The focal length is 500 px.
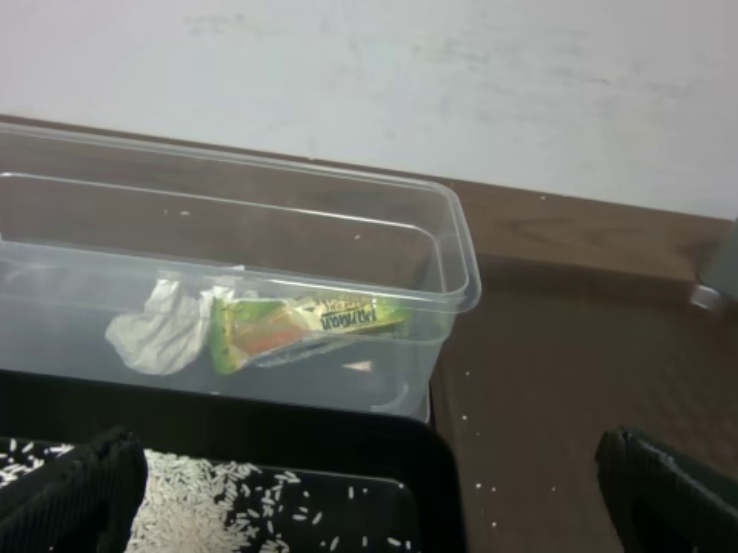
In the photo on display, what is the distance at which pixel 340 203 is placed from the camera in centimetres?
34.2

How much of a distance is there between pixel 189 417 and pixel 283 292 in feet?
0.283

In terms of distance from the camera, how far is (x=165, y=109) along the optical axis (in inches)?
22.95

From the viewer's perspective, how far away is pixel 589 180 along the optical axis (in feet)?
2.019

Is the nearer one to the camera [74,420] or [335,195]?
[74,420]

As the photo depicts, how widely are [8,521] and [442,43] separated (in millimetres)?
561

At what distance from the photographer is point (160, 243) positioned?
0.373 m

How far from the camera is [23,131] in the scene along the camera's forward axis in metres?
0.326

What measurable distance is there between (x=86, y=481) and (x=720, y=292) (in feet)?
1.712

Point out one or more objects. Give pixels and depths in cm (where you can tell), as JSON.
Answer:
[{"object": "snack wrapper", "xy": [305, 326], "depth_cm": 24.6}, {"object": "clear tub", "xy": [458, 284]}]

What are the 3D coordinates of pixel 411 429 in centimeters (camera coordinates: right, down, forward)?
(2.1, 7.7, 25.2)

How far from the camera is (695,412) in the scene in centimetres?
34.0

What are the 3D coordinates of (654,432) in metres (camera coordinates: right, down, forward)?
(0.185, 0.101, 0.321)

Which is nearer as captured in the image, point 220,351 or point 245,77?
point 220,351

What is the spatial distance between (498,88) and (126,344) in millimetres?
474

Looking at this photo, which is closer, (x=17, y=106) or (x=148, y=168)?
(x=148, y=168)

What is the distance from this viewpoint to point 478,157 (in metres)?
0.603

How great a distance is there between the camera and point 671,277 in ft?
1.620
